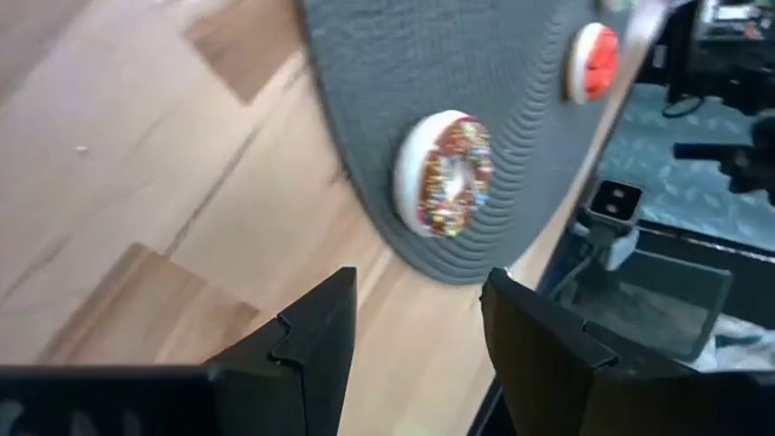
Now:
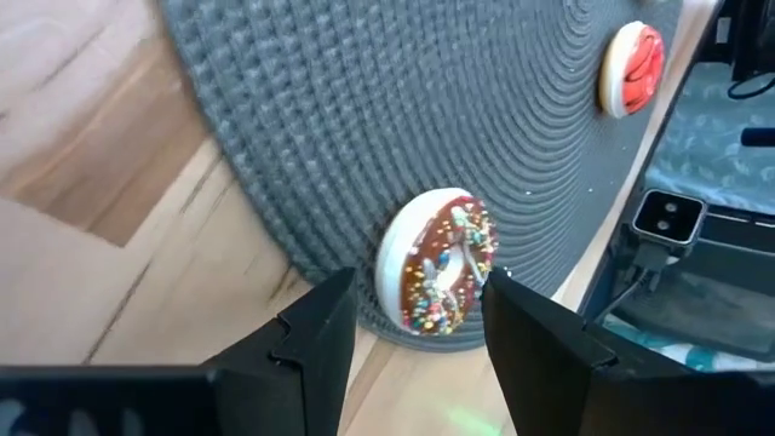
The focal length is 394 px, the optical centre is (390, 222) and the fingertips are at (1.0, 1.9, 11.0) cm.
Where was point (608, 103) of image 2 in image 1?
[572, 89]
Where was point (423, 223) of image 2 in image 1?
[440, 128]
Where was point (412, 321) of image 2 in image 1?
[426, 212]
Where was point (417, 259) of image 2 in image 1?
[435, 155]
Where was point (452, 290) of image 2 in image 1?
[455, 199]
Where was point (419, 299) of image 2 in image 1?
[434, 191]
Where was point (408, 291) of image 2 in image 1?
[426, 182]
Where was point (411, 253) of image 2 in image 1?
[430, 150]
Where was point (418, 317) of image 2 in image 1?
[431, 209]
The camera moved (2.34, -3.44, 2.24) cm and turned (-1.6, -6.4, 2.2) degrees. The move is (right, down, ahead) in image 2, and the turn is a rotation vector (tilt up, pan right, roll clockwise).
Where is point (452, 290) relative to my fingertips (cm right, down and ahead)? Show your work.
In image 1: (455, 199)
Lens distortion: small
Corrected for the turn = (455, 199) rotated by (1.6, 6.4, -2.2) degrees = (500, 184)
Parallax in y = 184 - 290 = -106 px
Pixels from centre = 184 - 222 = -38 px
Depth = (focal length * move down - pixels from centre * move ahead) / parallax = (394 * (-3.44) - (-38) * 2.24) / (-106) = (-1355.36 - (-85.12)) / (-106) = -1270.24 / (-106) = 12.0 cm
Right of the camera = (x - centre x) * depth / focal length = (452 - 390) * 12.0 / 394 = 1.9 cm
Down from the camera = (y - centre y) * depth / focal length = (290 - 222) * 12.0 / 394 = 2.1 cm
Offset = (right, down, depth) - fingertips = (1.9, 2.1, 12.0) - (1.0, 1.9, 11.0) = (0.9, 0.2, 1.0) cm
Would closing now pinch that exact spot? maybe
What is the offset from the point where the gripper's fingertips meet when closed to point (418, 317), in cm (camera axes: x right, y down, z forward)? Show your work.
In image 1: (431, 209)
Lens distortion: small
Corrected for the turn = (431, 209) rotated by (1.6, 6.4, -2.2) degrees = (476, 195)
Parallax in y = 195 - 317 = -122 px
Pixels from centre = 195 - 222 = -27 px
Depth = (focal length * move down - pixels from centre * move ahead) / parallax = (394 * (-3.44) - (-27) * 2.24) / (-122) = (-1355.36 - (-60.48)) / (-122) = -1294.88 / (-122) = 10.6 cm
Right of the camera = (x - centre x) * depth / focal length = (418 - 390) * 10.6 / 394 = 0.8 cm
Down from the camera = (y - centre y) * depth / focal length = (317 - 222) * 10.6 / 394 = 2.6 cm
Offset = (right, down, depth) - fingertips = (0.8, 2.6, 10.6) - (1.0, 1.9, 11.0) = (-0.2, 0.7, -0.4) cm
Would closing now pinch that exact spot? yes
